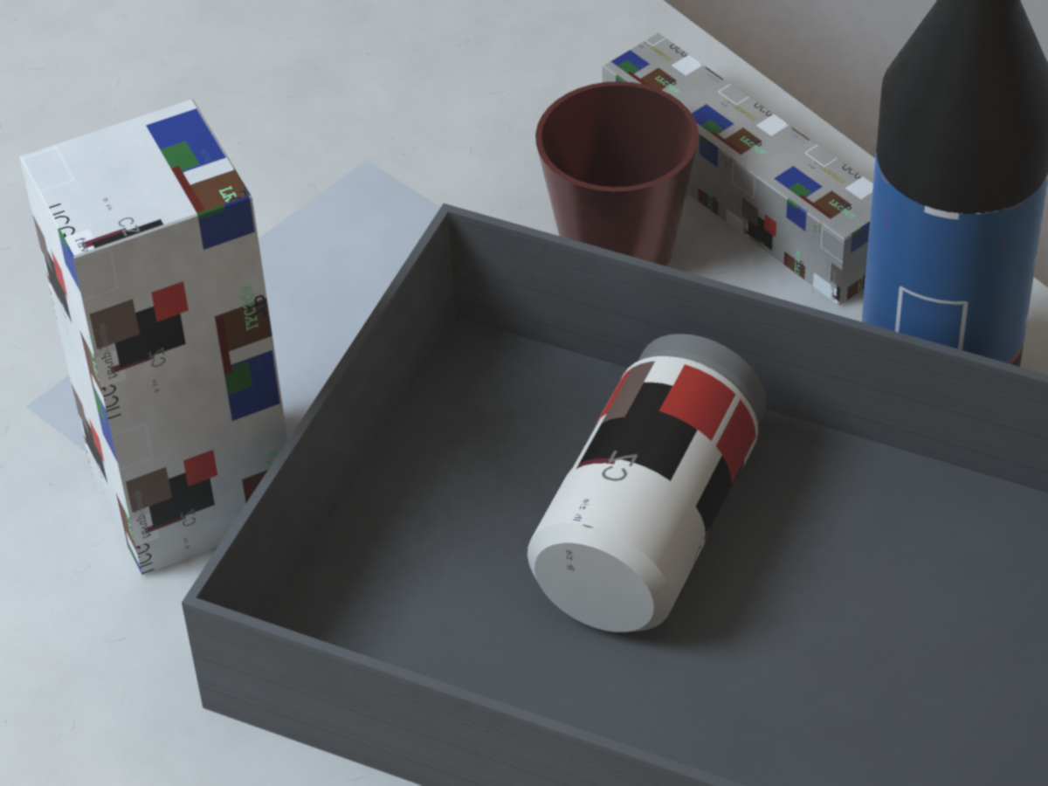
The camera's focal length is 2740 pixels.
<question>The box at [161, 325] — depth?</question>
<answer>about 1.15 meters</answer>
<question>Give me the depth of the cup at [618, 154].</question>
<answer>about 1.38 meters</answer>
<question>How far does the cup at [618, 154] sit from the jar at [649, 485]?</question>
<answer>about 0.25 meters</answer>
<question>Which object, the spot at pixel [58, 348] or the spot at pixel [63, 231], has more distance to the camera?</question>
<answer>the spot at pixel [58, 348]</answer>
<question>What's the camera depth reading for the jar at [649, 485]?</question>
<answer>about 1.19 meters</answer>
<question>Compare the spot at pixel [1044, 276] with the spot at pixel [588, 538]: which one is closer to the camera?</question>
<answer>the spot at pixel [588, 538]</answer>
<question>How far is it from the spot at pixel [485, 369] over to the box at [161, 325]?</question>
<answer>about 0.22 meters</answer>
